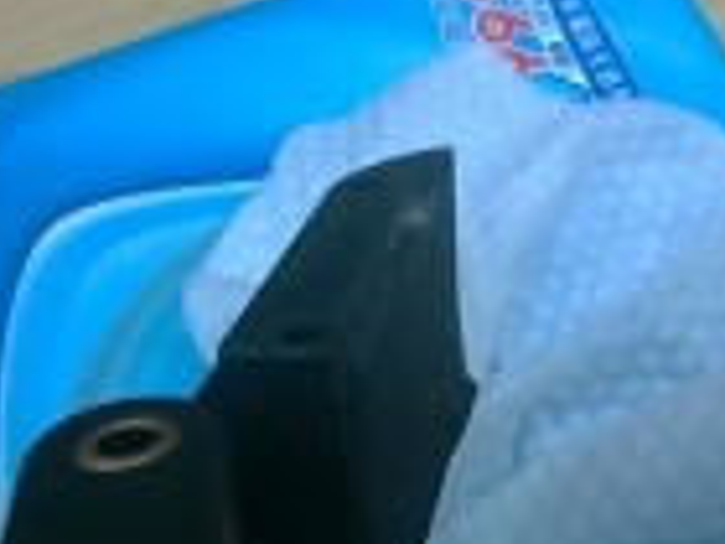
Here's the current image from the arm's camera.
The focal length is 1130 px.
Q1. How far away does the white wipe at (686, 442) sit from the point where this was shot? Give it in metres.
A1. 0.119

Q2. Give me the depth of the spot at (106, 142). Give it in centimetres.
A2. 17.0

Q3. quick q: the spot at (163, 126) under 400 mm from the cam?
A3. Yes.

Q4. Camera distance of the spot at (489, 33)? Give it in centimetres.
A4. 16.9

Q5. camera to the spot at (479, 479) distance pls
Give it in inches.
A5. 4.6

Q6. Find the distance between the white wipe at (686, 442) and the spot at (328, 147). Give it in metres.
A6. 0.064

